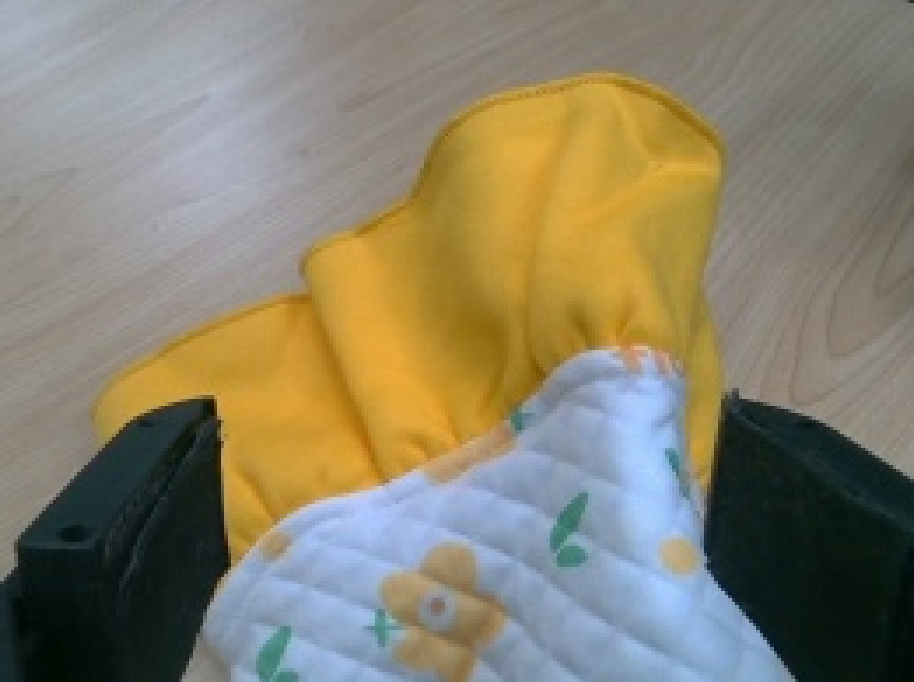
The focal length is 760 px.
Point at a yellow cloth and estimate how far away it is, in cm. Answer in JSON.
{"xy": [530, 264], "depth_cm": 16.6}
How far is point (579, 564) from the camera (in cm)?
14.2
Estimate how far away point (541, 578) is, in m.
0.149
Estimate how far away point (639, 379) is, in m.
0.145
